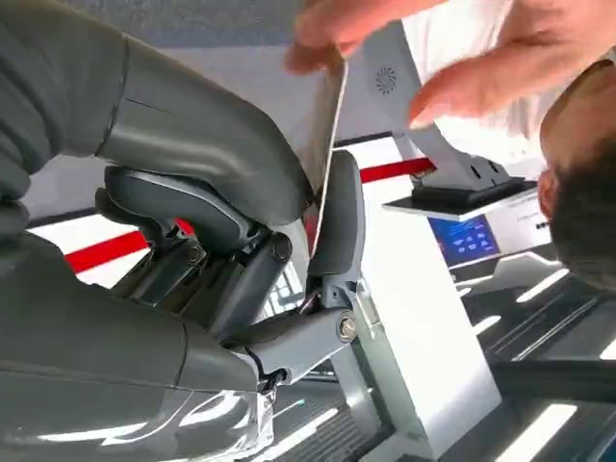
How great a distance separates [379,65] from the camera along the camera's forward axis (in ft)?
4.59

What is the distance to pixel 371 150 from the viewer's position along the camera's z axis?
3373mm

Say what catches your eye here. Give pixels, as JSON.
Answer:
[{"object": "thin card", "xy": [325, 144]}]

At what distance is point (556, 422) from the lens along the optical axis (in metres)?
2.73

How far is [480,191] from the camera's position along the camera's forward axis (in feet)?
4.11

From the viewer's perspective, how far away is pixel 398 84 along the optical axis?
4.411 feet
